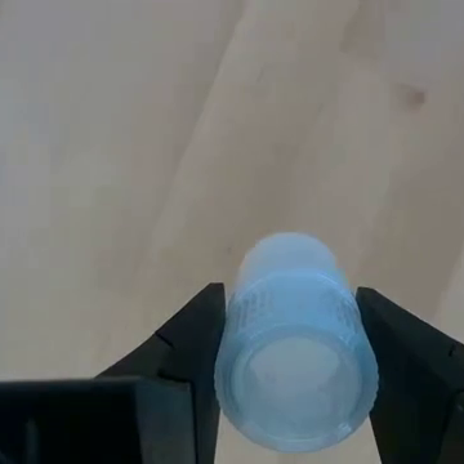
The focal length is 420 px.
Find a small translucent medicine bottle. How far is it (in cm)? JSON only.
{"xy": [294, 339], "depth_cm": 7.9}
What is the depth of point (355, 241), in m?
0.202
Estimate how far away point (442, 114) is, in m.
0.205
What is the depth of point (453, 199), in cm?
20.7
